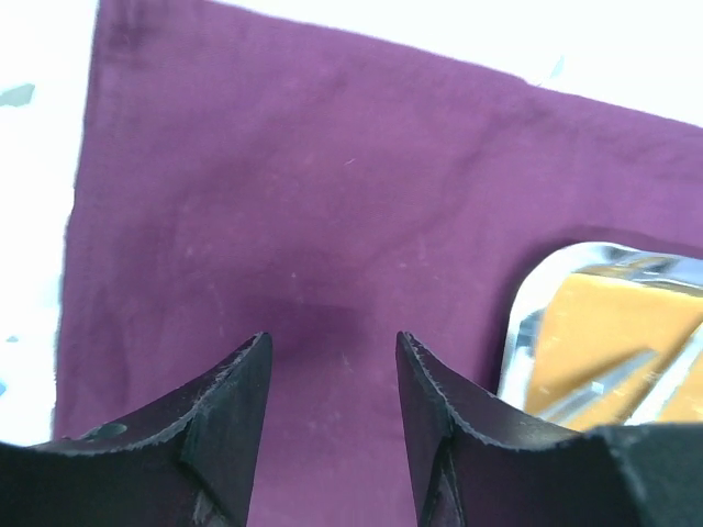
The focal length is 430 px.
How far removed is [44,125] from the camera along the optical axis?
0.138 m

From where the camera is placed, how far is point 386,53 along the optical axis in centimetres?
16.3

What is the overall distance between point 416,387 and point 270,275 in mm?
79

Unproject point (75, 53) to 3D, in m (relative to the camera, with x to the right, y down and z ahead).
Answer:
(-0.092, -0.069, 0.137)

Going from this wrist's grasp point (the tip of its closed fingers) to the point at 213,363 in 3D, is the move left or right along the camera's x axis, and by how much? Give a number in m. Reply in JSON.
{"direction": "left", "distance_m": 0.046}

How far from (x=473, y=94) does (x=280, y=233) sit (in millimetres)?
97

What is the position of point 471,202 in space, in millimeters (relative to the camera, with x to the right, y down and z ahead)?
(48, -27, 180)

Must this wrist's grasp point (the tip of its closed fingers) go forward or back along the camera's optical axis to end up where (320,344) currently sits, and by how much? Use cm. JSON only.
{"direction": "forward", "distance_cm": 2.2}

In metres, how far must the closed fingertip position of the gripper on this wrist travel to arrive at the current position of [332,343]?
0.024

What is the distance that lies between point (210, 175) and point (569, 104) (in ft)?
0.511

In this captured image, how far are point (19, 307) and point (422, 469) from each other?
0.459 ft

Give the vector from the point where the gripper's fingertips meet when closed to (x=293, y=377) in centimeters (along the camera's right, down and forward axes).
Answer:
(-1.7, 1.9, 2.1)

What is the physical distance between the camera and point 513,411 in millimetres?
81

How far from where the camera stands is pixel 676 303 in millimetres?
217

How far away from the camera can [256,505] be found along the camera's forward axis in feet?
0.562

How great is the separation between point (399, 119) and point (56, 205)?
12.5 centimetres

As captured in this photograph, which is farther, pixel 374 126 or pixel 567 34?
pixel 567 34

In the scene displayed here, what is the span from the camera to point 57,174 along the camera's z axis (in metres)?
0.140

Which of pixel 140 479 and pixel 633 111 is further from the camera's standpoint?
pixel 633 111

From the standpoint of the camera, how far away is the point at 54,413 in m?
0.148

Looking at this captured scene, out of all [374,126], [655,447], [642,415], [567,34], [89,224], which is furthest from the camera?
[642,415]

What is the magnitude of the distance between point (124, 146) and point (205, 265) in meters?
0.048

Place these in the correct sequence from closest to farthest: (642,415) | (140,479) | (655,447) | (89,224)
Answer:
(655,447) < (140,479) < (89,224) < (642,415)

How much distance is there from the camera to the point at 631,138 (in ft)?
0.653

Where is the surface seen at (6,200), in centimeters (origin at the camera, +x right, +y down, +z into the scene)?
(-11.5, -2.2, 13.8)

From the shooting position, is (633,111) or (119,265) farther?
(633,111)

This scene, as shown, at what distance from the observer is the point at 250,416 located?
0.114 meters
